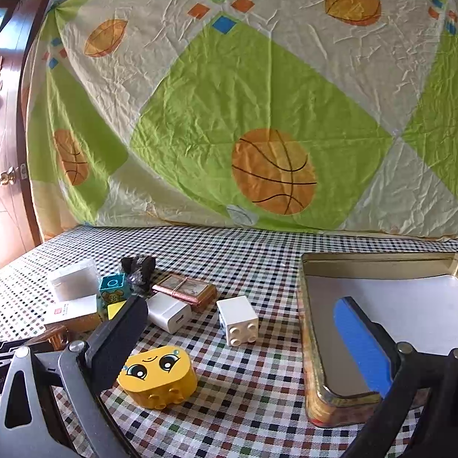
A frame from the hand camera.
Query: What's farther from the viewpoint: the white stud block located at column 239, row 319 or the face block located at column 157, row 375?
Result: the white stud block
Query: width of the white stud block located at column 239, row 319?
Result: around 3.5 centimetres
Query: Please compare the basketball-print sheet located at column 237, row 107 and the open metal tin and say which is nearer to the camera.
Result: the open metal tin
